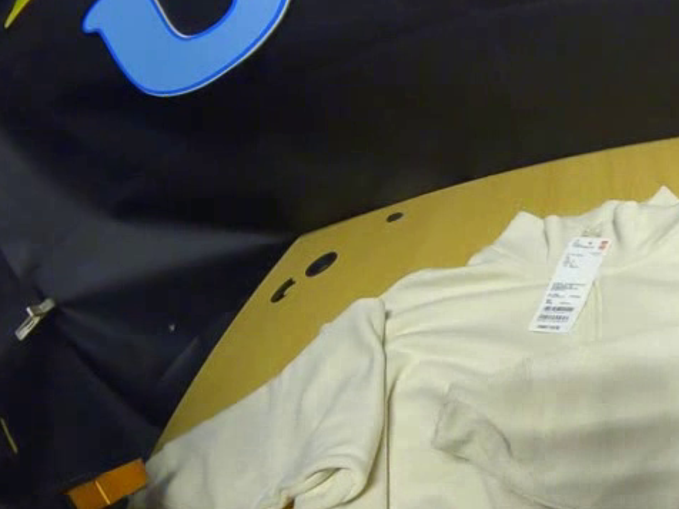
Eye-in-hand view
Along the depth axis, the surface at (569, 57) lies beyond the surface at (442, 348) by 4 inches.
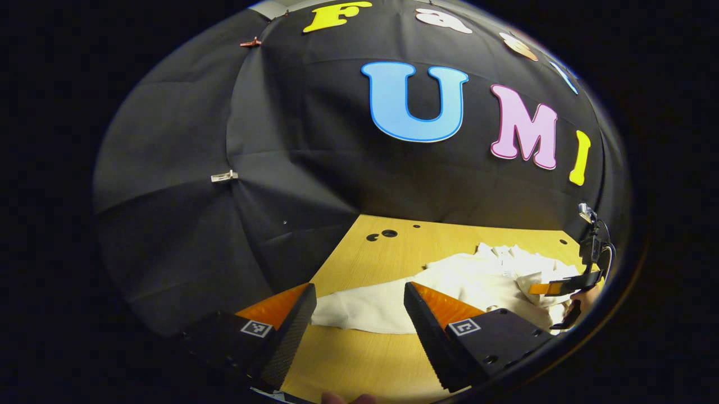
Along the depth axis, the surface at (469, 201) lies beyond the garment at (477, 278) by 9 inches.
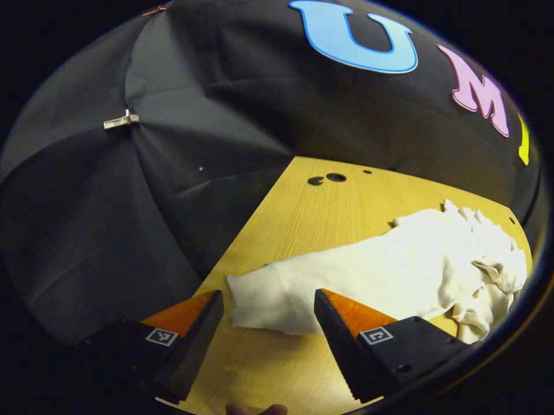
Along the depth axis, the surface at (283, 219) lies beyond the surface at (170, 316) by 9 inches.
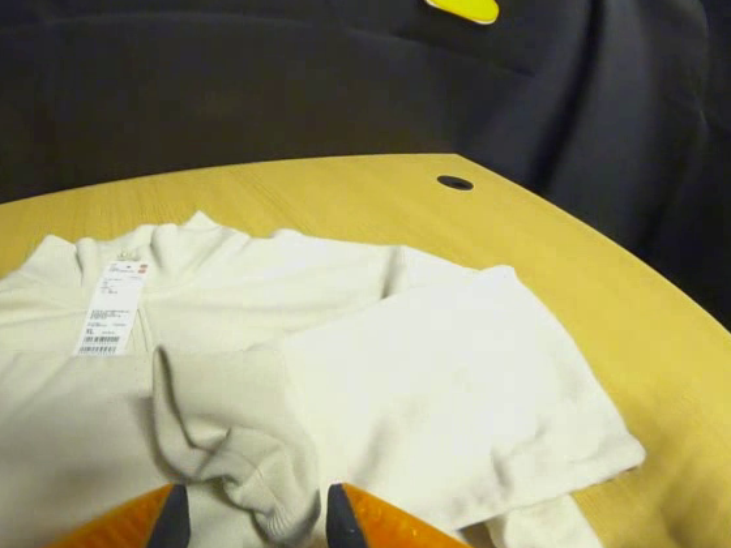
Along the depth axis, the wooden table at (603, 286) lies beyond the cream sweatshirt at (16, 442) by 11 inches.
